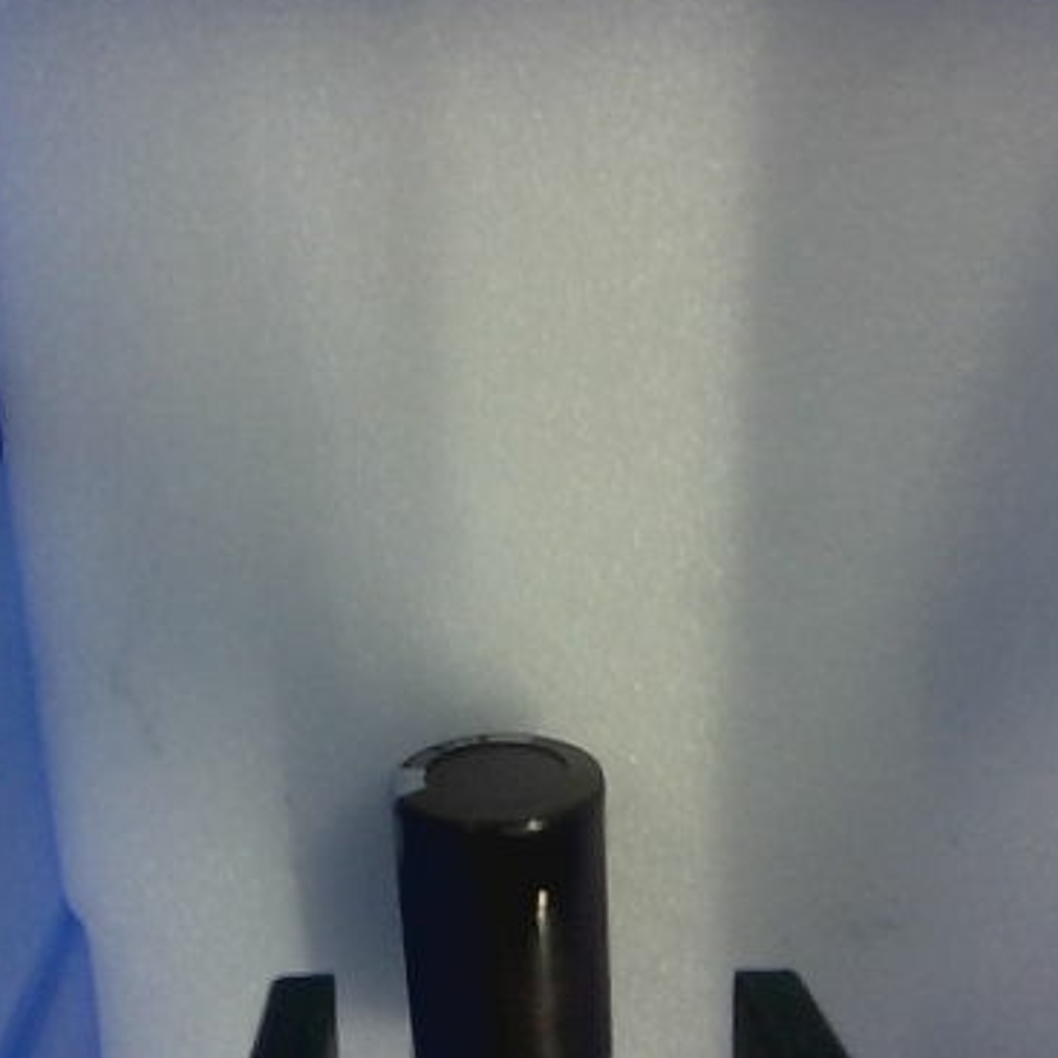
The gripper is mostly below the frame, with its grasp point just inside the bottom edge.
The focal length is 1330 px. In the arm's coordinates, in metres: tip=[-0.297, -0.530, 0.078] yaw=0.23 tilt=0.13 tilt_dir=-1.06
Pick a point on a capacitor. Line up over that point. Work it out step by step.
Capacitor: at (500, 814)
Where the gripper would land: (512, 932)
Error right in the picture ≈ -0.001 m
Error up in the picture ≈ 0.017 m
Picture right, in the arm's axes = (cos(yaw), sin(yaw)) = (cos(0.23), sin(0.23)) = (0.974, 0.228)
Picture up, in the arm's axes = (-sin(yaw), cos(yaw)) = (-0.228, 0.974)
Move = error right × picture right + error up × picture up = -0.001 × (0.974, 0.228) + 0.017 × (-0.228, 0.974) = (-0.005, 0.016) m
New position = tip + move = (-0.297, -0.530) + (-0.005, 0.016) = (-0.302, -0.514) m
Distance to move = √((-0.005)² + 0.016²) = 0.017 m
Lined up before moving (within 0.02 m)? 0.017 < 0.02, so yes
